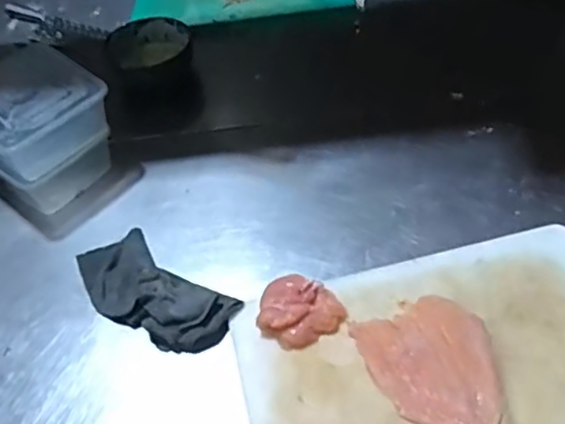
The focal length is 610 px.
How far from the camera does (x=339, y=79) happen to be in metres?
1.158

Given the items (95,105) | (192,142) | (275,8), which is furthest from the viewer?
(275,8)

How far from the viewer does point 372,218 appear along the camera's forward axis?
0.838 metres

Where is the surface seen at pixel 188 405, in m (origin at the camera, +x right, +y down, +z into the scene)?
(-0.107, 0.220, 0.692)

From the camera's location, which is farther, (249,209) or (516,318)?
(249,209)

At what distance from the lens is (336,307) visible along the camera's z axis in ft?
2.404

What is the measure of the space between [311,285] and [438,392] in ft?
0.637

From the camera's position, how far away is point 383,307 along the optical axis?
728mm

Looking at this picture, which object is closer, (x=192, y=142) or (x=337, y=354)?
(x=337, y=354)

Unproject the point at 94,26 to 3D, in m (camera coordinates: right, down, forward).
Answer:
(-0.386, -0.381, 1.263)

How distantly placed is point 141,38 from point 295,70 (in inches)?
11.40

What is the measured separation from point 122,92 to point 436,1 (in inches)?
23.50

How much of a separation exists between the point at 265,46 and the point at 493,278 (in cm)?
61.8

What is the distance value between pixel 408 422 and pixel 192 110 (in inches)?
26.32

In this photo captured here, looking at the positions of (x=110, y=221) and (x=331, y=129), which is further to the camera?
(x=331, y=129)

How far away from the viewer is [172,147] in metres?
1.076

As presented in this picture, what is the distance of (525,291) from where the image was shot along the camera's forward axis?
710 mm

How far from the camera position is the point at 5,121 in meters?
0.832

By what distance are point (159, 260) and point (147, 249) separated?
0.027 metres

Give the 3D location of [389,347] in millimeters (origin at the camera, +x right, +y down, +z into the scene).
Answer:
(122, 154, 694)

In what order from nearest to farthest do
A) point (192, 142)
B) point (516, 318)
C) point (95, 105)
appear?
point (516, 318) → point (95, 105) → point (192, 142)

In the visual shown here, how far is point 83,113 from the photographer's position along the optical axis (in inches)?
33.26

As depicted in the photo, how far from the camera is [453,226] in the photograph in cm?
82.2
